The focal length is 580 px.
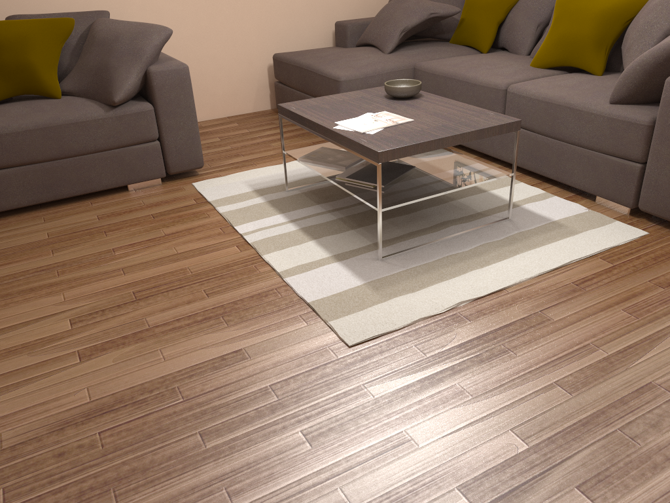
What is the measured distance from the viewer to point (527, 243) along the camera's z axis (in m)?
2.91

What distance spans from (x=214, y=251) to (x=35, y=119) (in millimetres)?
1442

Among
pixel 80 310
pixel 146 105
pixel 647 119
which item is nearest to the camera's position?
pixel 80 310

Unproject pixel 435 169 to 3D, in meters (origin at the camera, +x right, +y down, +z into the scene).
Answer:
(0.55, -0.45, 3.18)

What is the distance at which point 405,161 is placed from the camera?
3.31 metres

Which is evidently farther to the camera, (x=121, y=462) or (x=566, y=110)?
(x=566, y=110)

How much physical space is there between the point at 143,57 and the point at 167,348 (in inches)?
83.3

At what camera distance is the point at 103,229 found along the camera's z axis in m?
3.33

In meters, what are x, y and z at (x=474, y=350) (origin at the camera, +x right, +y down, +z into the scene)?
(0.53, 0.37, 2.20)

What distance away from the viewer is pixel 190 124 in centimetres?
384

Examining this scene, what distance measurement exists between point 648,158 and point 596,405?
1.63 meters

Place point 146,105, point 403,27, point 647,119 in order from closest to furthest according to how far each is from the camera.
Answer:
point 647,119 < point 146,105 < point 403,27

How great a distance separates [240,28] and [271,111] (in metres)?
0.78

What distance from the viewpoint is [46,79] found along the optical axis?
12.1 feet

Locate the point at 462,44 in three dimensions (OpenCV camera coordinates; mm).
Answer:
(1084, -1750, 4919)

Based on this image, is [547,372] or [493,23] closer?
[547,372]

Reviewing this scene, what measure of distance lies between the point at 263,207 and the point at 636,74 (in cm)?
214

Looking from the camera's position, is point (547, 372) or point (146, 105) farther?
point (146, 105)

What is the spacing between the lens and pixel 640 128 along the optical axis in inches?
116

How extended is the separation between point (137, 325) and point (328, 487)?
3.88 ft

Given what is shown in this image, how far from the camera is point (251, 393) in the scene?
6.71 feet

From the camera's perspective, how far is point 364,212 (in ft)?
11.0

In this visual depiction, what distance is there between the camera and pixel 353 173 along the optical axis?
10.2 ft
